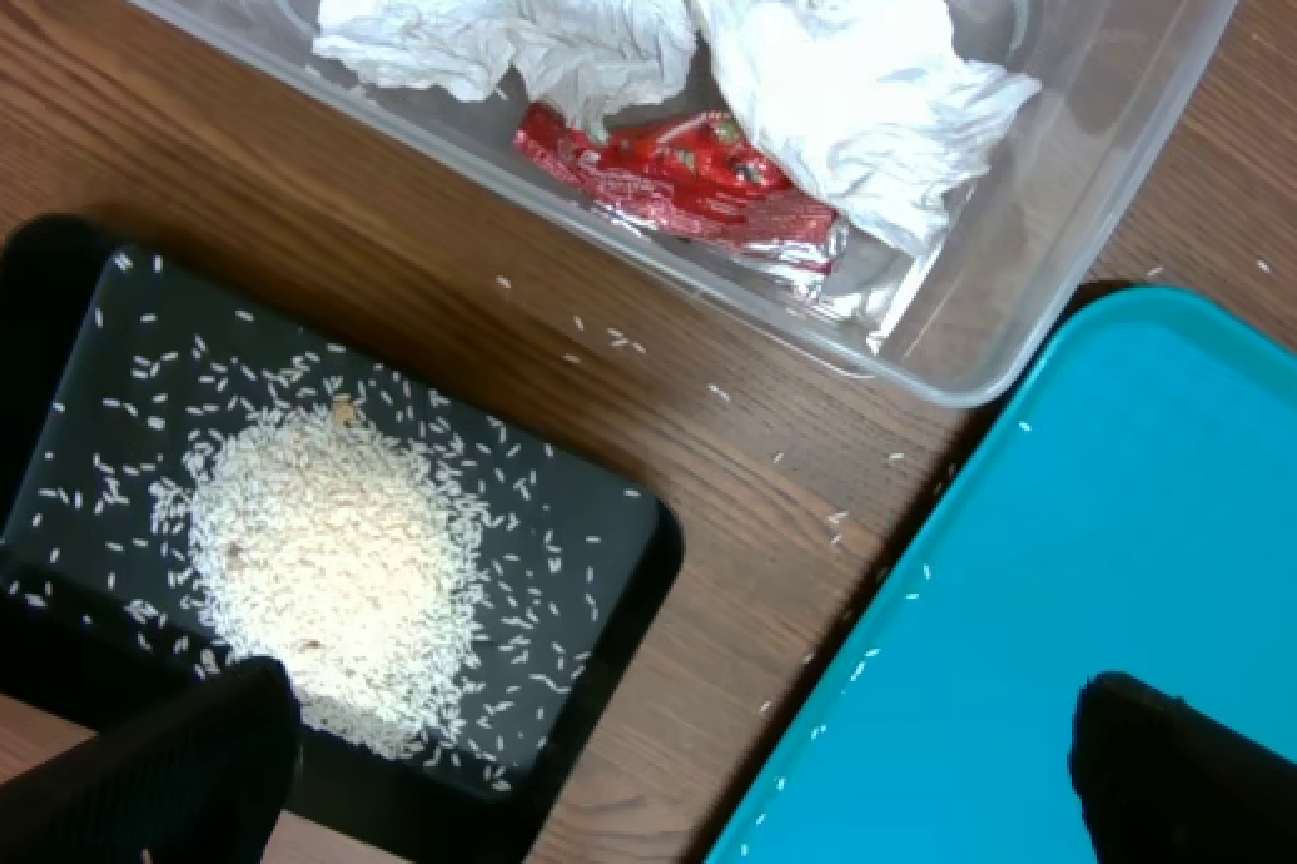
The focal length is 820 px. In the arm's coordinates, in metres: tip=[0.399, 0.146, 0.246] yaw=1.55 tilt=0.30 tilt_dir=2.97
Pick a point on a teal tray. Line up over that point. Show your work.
Teal tray: pixel (1205, 534)
Spot straight below the gripper: (657, 402)
Gap right in the image: about 0.243 m
Gap up in the image: about -0.057 m
Image right, in the arm's axes = (cos(yaw), sin(yaw)) = (cos(1.55), sin(1.55)) = (0.021, 1.000)
Image up, in the arm's axes = (-sin(yaw), cos(yaw)) = (-1.000, 0.021)
Move = gap right * image right + gap up * image up = 0.243 * (0.021, 1.000) + (-0.057) * (-1.000, 0.021) = (0.062, 0.242) m
Target = tip + move = (0.399, 0.146) + (0.062, 0.242) = (0.461, 0.388) m
Distance to move = sqrt(0.062^2 + 0.242^2) = 0.250 m
Lined up already (within 0.02 m)? 0.250 >= 0.02, so no
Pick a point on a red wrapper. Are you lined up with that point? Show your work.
Red wrapper: pixel (677, 176)
Spot straight below the gripper: (657, 402)
Gap right in the image: about 0.007 m
Gap up in the image: about 0.088 m
Image right, in the arm's axes = (cos(yaw), sin(yaw)) = (cos(1.55), sin(1.55)) = (0.021, 1.000)
Image up, in the arm's axes = (-sin(yaw), cos(yaw)) = (-1.000, 0.021)
Move = gap right * image right + gap up * image up = 0.007 * (0.021, 1.000) + 0.088 * (-1.000, 0.021) = (-0.088, 0.009) m
Target = tip + move = (0.399, 0.146) + (-0.088, 0.009) = (0.311, 0.155) m
Distance to move = sqrt((-0.088)^2 + 0.009^2) = 0.088 m
Lined up (within 0.02 m)? 0.088 >= 0.02, so no
